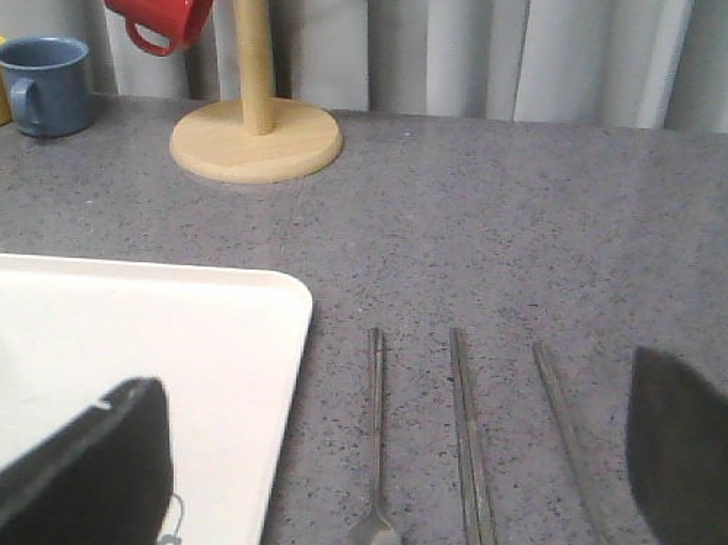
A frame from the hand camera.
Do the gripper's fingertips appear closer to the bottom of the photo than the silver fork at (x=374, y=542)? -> No.
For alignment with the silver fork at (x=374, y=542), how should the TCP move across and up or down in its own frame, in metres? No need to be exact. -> It's 0.01 metres to the left and 0.17 metres down in the gripper's frame.
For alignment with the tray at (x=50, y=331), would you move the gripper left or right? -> Should be left.
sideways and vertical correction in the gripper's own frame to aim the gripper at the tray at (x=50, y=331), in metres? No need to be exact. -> The sideways and vertical offset from the gripper's axis to the tray at (x=50, y=331) is 0.20 metres to the left and 0.13 metres down.
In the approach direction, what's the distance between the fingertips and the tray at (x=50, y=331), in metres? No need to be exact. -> I'd say 0.27 metres.
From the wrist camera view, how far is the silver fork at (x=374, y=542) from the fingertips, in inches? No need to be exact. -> 9 inches.
